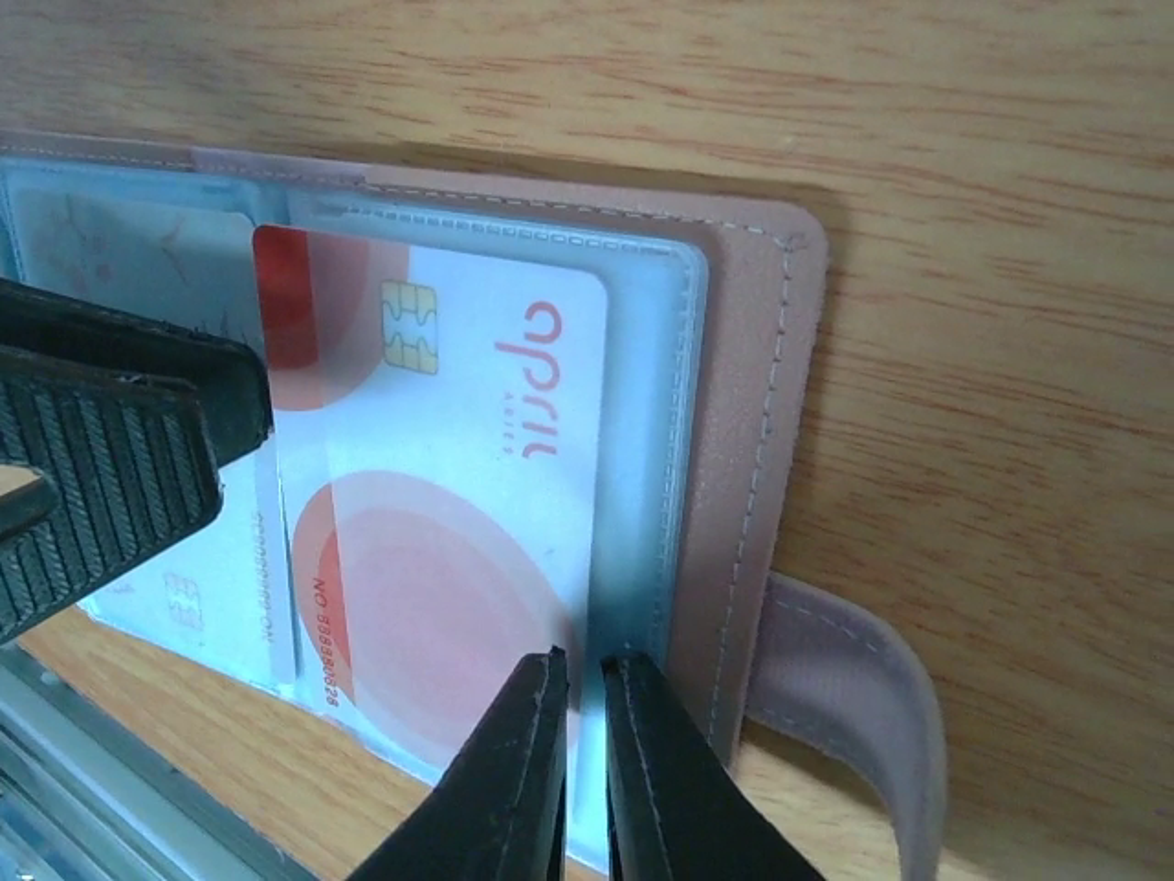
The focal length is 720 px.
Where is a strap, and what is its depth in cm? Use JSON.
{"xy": [848, 689], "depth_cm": 8.2}
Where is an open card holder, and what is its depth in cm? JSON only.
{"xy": [749, 368], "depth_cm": 7.9}
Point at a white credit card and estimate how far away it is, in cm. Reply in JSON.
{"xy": [457, 457], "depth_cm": 9.4}
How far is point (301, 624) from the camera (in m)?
0.12
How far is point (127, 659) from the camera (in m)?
0.19
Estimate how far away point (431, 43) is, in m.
0.09
